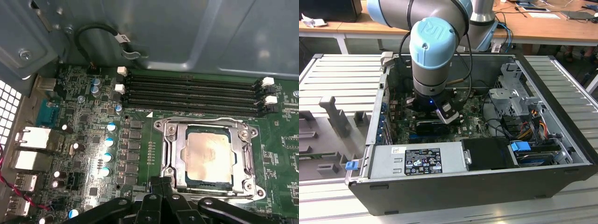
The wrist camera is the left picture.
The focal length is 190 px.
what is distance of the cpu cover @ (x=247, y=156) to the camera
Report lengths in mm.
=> 169 millimetres
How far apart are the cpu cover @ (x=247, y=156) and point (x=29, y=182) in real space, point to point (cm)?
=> 19.1 centimetres
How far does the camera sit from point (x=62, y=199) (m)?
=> 0.160 metres
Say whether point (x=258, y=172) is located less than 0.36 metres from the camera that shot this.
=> yes
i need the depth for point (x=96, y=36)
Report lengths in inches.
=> 6.5 inches
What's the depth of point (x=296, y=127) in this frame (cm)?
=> 18.4 centimetres
